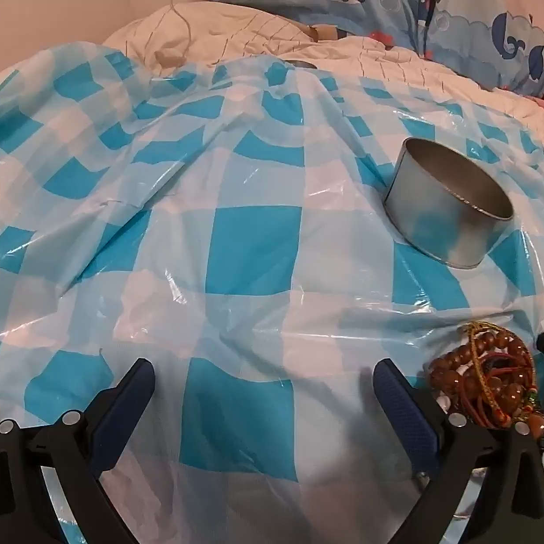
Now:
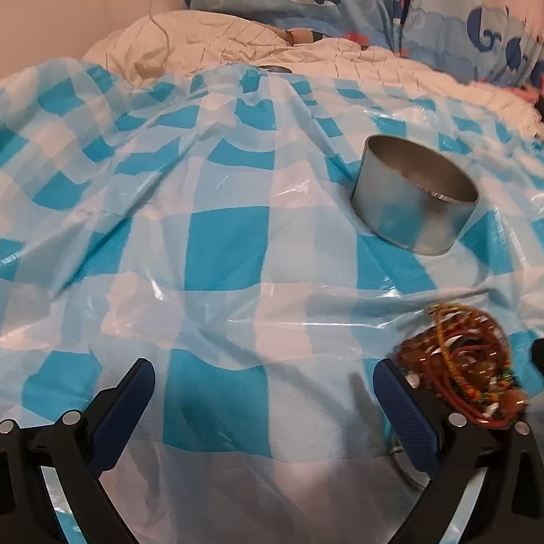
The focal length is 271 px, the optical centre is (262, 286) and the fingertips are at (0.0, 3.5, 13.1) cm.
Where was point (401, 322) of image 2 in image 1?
[432, 338]
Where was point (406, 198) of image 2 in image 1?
[444, 207]
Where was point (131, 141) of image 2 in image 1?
[151, 130]
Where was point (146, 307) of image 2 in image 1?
[163, 310]
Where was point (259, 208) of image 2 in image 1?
[291, 208]
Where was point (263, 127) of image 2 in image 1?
[290, 122]
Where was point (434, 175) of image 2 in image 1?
[470, 184]
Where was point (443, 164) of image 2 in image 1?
[478, 173]
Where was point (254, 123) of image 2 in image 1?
[281, 116]
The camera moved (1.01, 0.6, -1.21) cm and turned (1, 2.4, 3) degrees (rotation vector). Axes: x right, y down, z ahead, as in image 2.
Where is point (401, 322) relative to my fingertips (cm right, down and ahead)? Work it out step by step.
Match in image 1: (432, 338)
Lens distortion: too large to triangulate
Depth ≈ 14.8 cm
Right of the camera ≈ 8.5 cm
Down from the camera ≈ 2.2 cm
From the fingertips = (right, down, depth) − fingertips = (8.5, 2.2, 14.8) − (0.0, 3.5, 13.1) = (8.5, -1.3, 1.7) cm
Is that point where the fingertips would close? no
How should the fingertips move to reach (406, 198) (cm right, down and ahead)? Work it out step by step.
Match in image 1: (444, 207)
Lens distortion: too large to triangulate
Depth ≈ 14.8 cm
Right of the camera ≈ 9.2 cm
Down from the camera ≈ -5.6 cm
From the fingertips = (right, down, depth) − fingertips = (9.2, -5.6, 14.8) − (0.0, 3.5, 13.1) = (9.2, -9.1, 1.7) cm
Is that point where the fingertips would close? no
